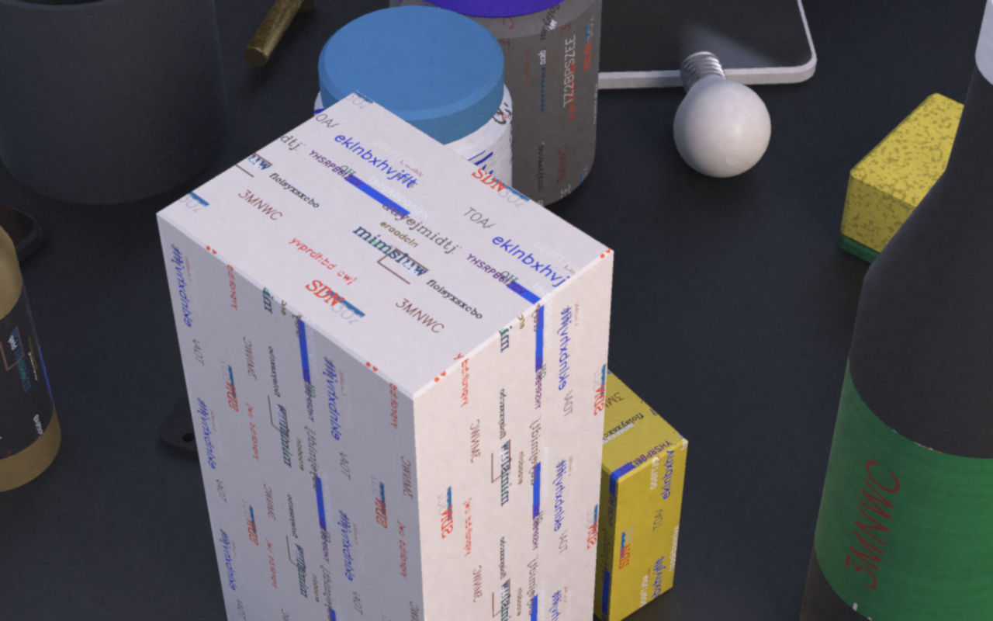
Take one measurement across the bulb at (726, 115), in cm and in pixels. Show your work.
True size ≈ 3.5 cm
Opposite edges: (677, 110), (770, 121)
Size in the image = sqrt((770 - 677)^2 + (121 - 110)^2) = 94 px
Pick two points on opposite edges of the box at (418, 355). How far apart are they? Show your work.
True size ≈ 11.1 cm
Opposite edges: (181, 355), (607, 355)
Size in the image = 607 - 181 = 426 px
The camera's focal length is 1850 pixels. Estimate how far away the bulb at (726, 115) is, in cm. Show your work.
Distance = focal length * true size / size in the image = 1850 * 3.5 / 94 = 68.9 cm
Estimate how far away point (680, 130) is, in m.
0.695
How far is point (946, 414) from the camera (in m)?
0.451
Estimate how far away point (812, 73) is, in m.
0.753
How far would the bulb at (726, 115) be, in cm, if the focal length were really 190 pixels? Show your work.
Distance = focal length * true size / size in the image = 190 * 3.5 / 94 = 7.1 cm
